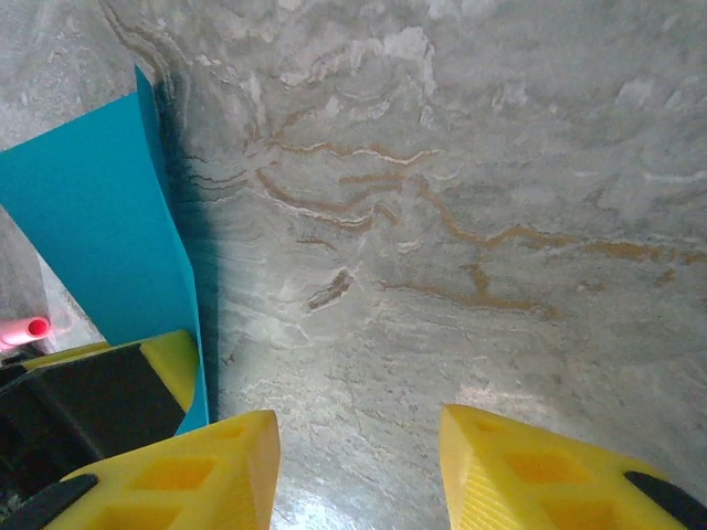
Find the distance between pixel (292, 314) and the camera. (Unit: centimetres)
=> roughly 15.5 cm
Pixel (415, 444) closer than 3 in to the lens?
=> no
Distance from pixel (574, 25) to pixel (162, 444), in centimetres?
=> roughly 10.5 cm
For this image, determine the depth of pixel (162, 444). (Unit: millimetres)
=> roughly 74 mm
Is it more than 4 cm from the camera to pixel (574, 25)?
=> yes
